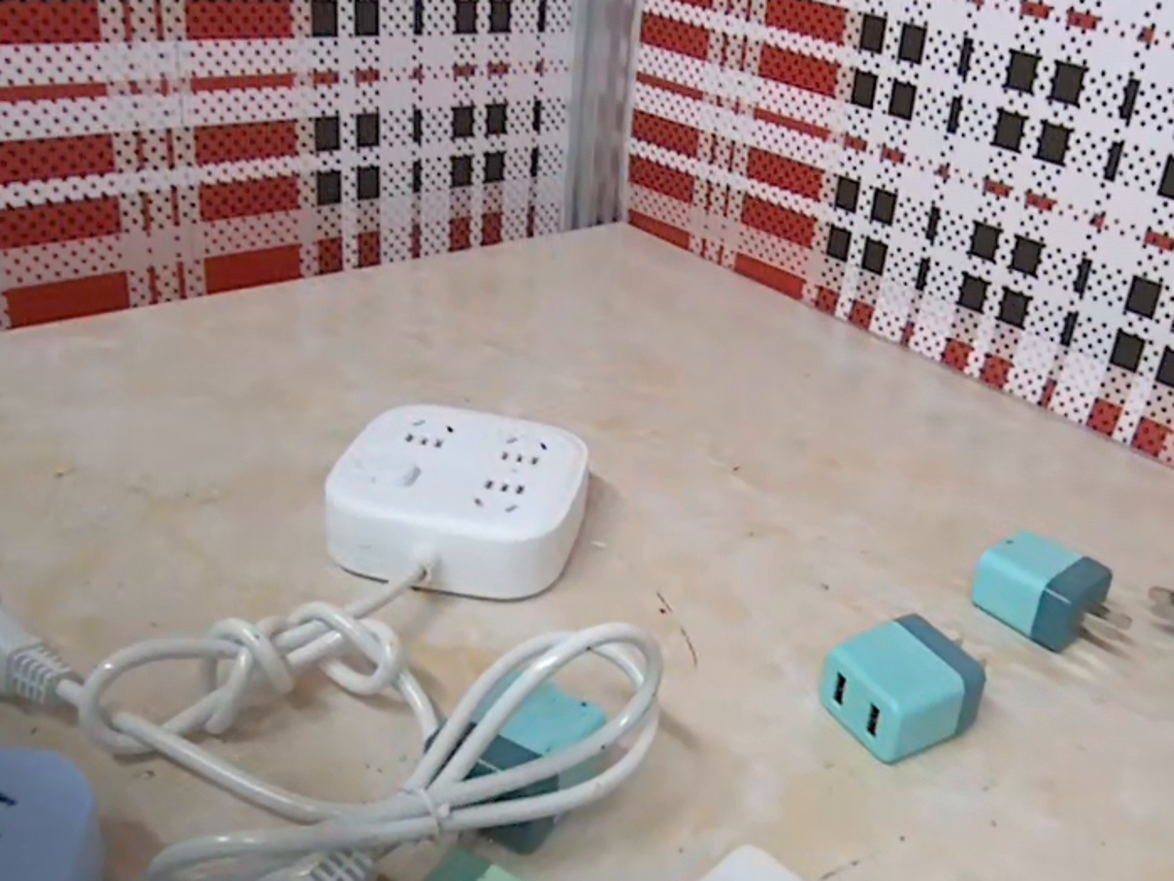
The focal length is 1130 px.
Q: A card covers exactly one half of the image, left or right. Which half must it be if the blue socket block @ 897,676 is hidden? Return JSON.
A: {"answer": "right"}
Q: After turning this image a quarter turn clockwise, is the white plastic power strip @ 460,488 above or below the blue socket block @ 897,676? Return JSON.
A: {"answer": "above"}
